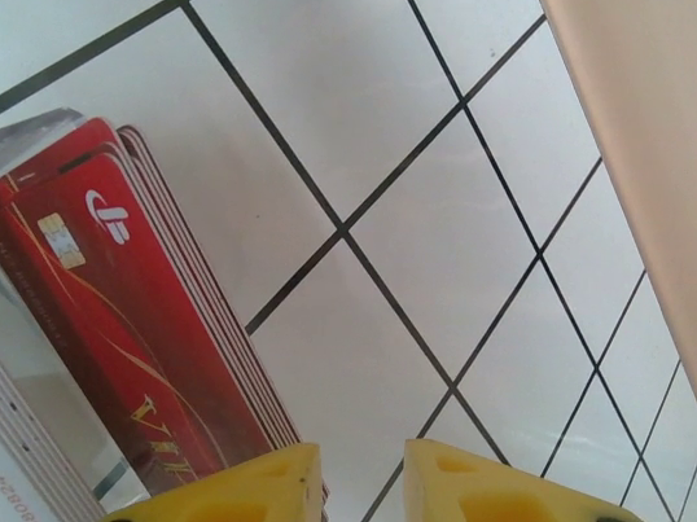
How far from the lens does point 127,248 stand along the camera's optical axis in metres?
0.09

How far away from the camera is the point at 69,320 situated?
0.11 meters

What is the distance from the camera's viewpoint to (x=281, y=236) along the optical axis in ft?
0.63

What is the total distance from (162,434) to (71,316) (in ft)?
0.11

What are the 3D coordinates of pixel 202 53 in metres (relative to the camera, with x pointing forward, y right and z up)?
(0.175, -0.049, 0.070)

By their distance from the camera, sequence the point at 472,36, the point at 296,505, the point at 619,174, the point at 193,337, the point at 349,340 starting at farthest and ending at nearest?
the point at 619,174 > the point at 472,36 > the point at 349,340 > the point at 193,337 > the point at 296,505

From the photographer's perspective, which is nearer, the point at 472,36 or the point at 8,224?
the point at 8,224

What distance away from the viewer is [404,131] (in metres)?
0.23

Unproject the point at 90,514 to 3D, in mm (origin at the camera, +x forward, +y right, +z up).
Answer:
(98, -51, -50)

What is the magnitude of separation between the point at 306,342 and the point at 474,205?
0.12 metres

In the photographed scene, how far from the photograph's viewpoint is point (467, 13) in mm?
258

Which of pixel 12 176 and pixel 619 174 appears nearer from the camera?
pixel 12 176

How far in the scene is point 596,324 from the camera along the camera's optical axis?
0.33 metres

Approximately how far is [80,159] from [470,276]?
20.3 cm

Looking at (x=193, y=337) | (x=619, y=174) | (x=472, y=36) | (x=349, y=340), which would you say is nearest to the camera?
(x=193, y=337)

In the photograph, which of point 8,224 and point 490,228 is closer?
point 8,224

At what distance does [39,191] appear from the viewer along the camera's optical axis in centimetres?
9.6

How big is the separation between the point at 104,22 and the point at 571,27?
269 millimetres

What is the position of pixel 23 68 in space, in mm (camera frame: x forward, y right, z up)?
(144, -91, 54)

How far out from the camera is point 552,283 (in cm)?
30.2

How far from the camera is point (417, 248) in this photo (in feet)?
0.77

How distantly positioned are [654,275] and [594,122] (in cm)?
13.8

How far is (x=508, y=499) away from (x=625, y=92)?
0.34 meters
